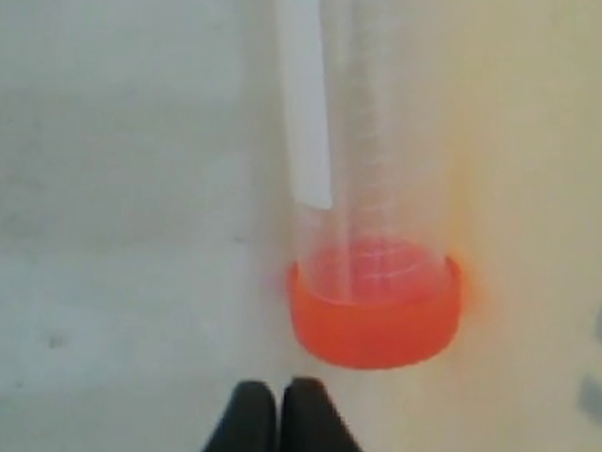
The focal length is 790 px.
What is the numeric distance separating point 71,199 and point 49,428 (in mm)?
51

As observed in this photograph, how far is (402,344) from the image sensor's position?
15.2cm

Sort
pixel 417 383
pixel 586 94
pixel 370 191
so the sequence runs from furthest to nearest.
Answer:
pixel 417 383, pixel 370 191, pixel 586 94

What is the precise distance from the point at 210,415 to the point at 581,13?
112mm

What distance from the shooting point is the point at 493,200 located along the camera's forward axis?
0.153 meters

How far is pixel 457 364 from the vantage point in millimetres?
169

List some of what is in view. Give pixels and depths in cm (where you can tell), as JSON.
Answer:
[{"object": "clear capped tube", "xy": [347, 147]}, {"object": "orange-red cap", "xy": [378, 313], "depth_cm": 15.0}]

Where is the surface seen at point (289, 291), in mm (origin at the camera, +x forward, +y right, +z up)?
(166, -2, -14)

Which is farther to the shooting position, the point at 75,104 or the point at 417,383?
the point at 417,383

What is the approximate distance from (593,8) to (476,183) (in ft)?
0.138

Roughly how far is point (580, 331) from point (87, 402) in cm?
9.9

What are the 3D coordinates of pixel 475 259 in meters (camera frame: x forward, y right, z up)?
(0.160, 0.035, -0.007)

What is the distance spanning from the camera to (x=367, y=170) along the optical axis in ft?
0.488

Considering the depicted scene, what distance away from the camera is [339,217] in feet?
0.488

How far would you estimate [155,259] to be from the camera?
0.529 feet

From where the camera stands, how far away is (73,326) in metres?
0.160

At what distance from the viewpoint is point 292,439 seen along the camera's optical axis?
9.6cm
